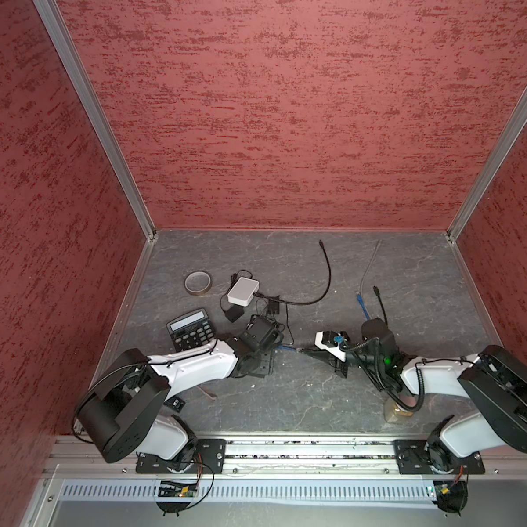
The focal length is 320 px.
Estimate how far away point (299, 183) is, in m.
1.105
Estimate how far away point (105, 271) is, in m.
0.980
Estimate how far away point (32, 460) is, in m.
0.702
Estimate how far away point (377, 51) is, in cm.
79.2
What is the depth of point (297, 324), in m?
0.982
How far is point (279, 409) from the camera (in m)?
0.824
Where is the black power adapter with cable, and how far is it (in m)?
(233, 314), 0.990 m
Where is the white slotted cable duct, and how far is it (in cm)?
(212, 492), 71.2 cm
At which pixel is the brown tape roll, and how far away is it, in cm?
(197, 282), 108.4 cm
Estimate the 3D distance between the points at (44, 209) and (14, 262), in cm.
14.9
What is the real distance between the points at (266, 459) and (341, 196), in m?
0.838
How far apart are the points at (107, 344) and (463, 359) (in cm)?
97.0
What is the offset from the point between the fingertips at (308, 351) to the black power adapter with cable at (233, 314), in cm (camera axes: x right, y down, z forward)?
-22.1, -7.1, 15.5
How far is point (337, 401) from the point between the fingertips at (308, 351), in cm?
15.4
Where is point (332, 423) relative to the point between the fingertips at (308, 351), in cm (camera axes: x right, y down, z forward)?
6.1, 17.4, -2.9
